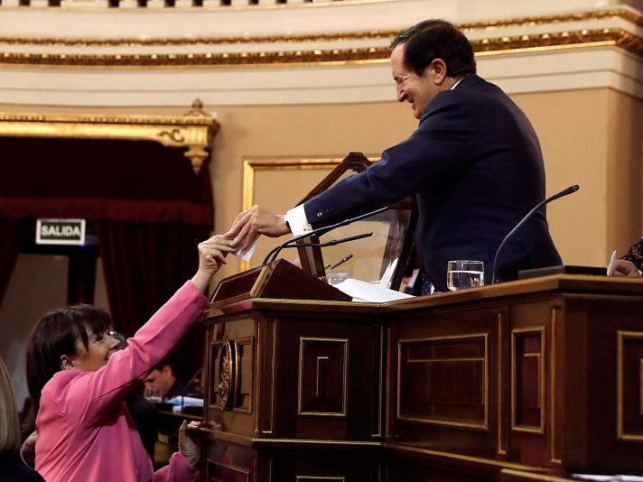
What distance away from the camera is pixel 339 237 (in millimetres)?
4016

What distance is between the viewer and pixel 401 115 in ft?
22.3

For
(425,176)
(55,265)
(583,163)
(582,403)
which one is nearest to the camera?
(582,403)

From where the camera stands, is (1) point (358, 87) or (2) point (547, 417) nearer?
(2) point (547, 417)

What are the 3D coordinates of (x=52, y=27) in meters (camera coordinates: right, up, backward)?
(-1.82, 1.44, -7.32)

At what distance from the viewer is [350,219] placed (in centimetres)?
277

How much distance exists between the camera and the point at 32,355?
2.85m

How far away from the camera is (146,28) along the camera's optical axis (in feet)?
23.8

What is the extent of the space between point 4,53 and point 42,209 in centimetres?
109

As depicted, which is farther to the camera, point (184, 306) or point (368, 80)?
point (368, 80)

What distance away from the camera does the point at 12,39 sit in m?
7.26

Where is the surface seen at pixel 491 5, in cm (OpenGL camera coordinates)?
(102, 141, -651)

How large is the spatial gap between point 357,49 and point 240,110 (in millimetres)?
892

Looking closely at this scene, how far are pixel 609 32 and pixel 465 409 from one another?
4.52m

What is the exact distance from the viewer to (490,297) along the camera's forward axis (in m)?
2.05

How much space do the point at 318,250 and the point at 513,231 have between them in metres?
1.69

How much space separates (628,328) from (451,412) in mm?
483

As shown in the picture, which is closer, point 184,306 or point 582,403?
point 582,403

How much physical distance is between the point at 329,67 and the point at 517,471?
5411 millimetres

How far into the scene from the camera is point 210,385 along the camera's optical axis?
9.88ft

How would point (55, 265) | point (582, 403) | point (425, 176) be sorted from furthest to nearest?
point (55, 265), point (425, 176), point (582, 403)

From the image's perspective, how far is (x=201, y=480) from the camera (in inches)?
119

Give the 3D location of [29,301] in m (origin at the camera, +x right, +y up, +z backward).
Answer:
(-2.27, -0.47, -8.40)
